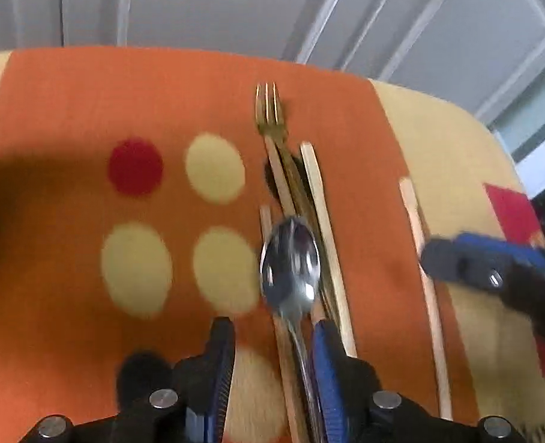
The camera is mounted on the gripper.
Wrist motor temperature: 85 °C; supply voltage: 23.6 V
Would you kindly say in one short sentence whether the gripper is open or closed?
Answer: The gripper is open, with a gap between its fingers.
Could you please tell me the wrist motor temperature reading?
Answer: 85 °C
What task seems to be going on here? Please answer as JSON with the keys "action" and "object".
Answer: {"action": "pick up", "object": "spoon"}
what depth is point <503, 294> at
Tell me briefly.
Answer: Point <503, 294> has a depth from the camera of 5.0 inches.
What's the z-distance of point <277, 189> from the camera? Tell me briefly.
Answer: The range from the camera to point <277, 189> is 7.6 inches.
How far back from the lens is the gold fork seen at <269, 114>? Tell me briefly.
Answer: From the lens, the gold fork seen at <269, 114> is about 8.5 inches away.
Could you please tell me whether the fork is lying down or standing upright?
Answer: Lying down
